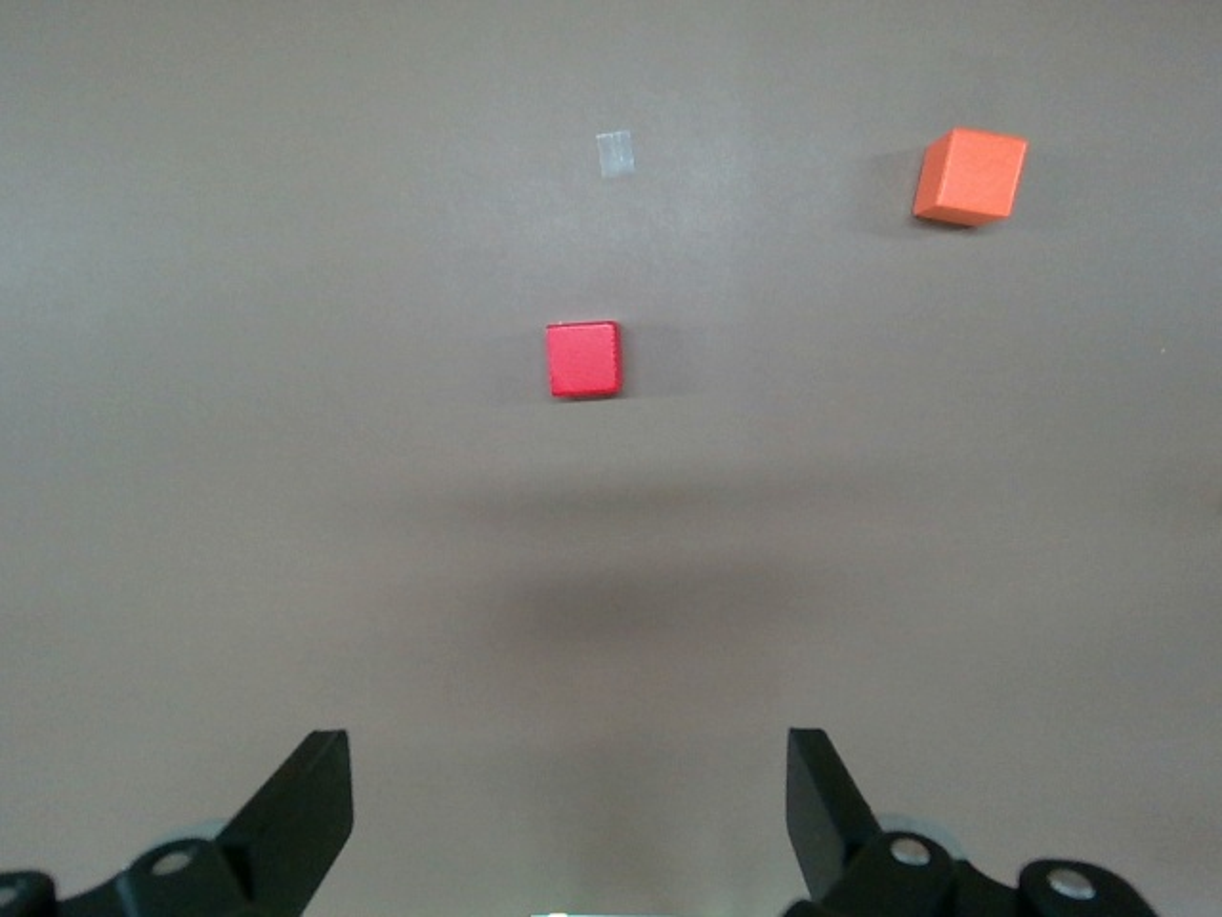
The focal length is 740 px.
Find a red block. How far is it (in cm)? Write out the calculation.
Position in the image: (587, 360)
Edges: (582, 321), (587, 399)
Span in the image = sqrt((587 - 582)^2 + (399 - 321)^2) = 78 px
True span: about 5.4 cm
Distance from the camera = focal length * true span / span in the image = 740 * 5.4 / 78 = 51.2 cm
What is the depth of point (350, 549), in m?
0.597
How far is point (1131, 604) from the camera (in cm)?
57.7
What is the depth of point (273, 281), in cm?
55.9
